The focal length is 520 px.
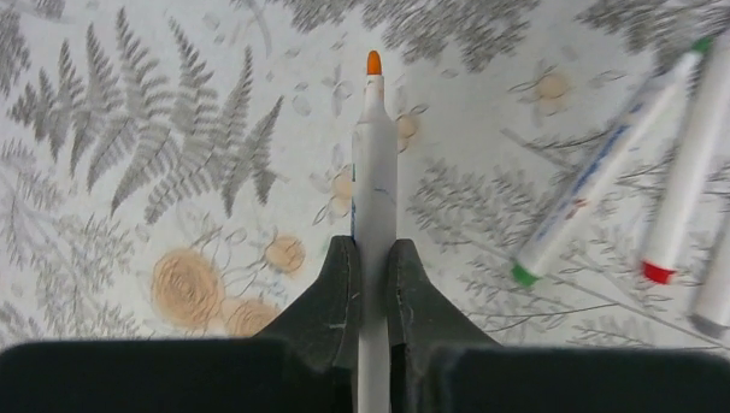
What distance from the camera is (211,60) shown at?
9.51 inches

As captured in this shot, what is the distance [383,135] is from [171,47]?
16.4 cm

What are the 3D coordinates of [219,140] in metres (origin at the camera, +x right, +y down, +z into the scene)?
(-0.068, -0.031, 0.245)

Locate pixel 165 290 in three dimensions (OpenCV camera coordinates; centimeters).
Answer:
(-9.9, 4.2, 26.2)

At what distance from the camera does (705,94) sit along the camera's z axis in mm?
180

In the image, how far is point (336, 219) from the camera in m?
0.233

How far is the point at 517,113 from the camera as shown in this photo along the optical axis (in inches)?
8.12

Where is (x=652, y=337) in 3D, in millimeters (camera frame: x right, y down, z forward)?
(113, 51, 201)

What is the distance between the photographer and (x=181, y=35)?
245 millimetres

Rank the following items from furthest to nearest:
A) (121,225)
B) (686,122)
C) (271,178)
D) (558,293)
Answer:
(121,225) → (271,178) → (558,293) → (686,122)

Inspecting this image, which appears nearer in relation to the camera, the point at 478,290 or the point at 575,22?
the point at 575,22

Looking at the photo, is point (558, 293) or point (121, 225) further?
point (121, 225)

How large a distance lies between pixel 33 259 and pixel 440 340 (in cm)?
27.9

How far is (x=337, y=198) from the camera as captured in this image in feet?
0.760

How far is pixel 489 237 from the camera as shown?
0.704ft

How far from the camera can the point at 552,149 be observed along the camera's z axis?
0.204 m

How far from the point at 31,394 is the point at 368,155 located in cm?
10.1

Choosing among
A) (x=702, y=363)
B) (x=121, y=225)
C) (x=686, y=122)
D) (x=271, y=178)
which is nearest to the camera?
(x=702, y=363)

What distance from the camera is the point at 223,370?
3.4cm

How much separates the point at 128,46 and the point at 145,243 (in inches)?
3.83

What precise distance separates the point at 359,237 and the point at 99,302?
0.200 metres

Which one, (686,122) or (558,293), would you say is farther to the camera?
(558,293)

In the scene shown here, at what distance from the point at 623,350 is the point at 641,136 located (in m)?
0.176
